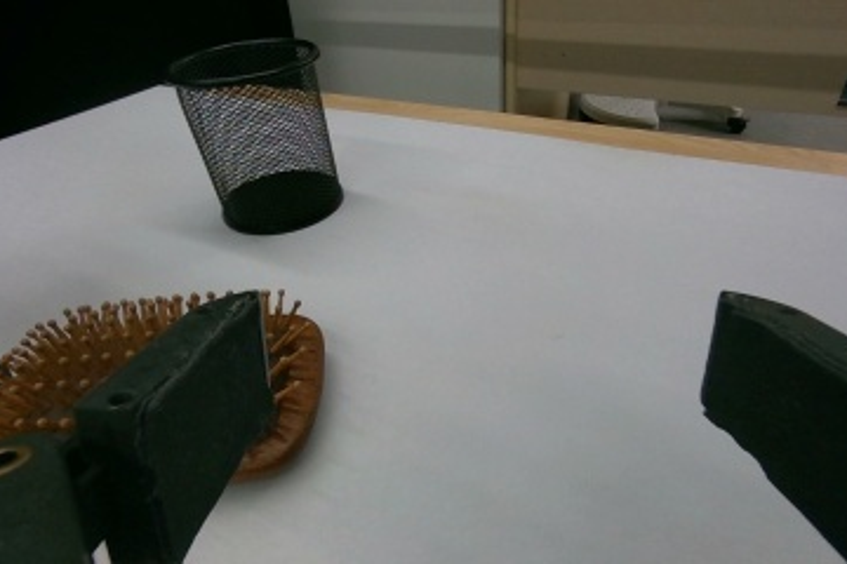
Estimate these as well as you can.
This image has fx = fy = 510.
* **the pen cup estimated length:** 126 mm
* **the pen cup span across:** 76 mm
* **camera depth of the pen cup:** 287 mm
